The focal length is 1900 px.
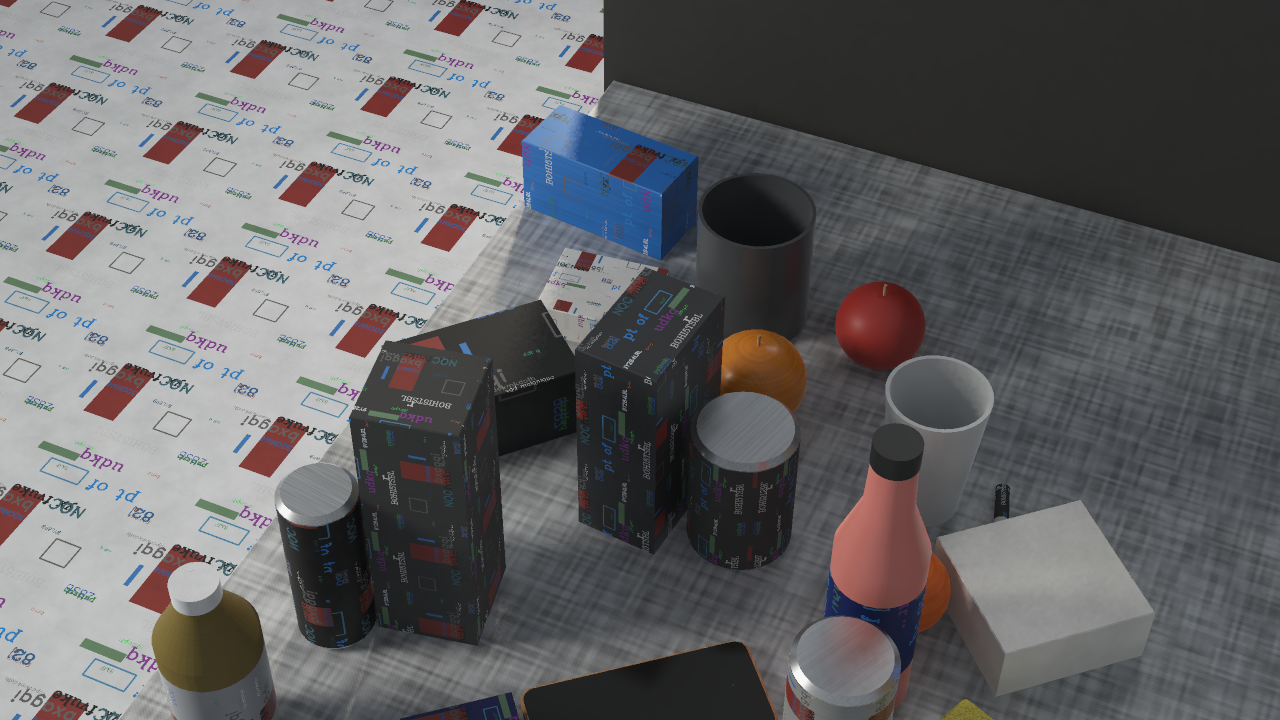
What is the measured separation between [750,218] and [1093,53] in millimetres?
303

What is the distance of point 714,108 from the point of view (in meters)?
1.701

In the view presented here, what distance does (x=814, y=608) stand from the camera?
1.297 meters

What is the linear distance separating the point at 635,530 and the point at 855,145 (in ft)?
1.640

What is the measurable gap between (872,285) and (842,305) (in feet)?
0.090

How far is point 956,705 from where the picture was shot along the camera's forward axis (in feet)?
3.937

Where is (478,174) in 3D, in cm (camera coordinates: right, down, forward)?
(-25.9, -29.7, 303.7)

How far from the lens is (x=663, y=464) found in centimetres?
127.8

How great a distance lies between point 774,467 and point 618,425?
0.351ft

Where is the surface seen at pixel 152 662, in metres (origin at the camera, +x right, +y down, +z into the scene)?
(-0.604, 0.375, 2.347)

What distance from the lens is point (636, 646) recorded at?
1.273 meters

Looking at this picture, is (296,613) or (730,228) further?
(730,228)

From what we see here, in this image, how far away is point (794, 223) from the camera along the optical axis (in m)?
1.482

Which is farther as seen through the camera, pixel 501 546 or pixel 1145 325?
pixel 1145 325

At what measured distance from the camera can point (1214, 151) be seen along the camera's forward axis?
4.979ft

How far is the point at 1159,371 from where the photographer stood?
1465 mm

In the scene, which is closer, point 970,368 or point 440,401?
point 440,401
